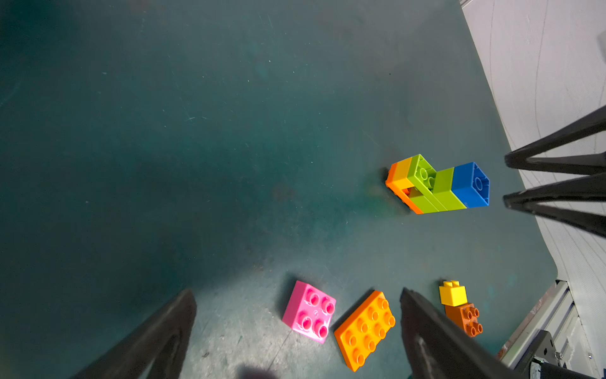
The distance separating the pink brick seen at (310, 311) from the fingertips is eight centimetres.
The gripper is lined up with the long orange brick seen at (365, 329) once it moves six centimetres to the right and eleven centimetres down.
The forward offset of the long orange brick seen at (365, 329) from the gripper's fingertips along the tool axis is five centimetres.
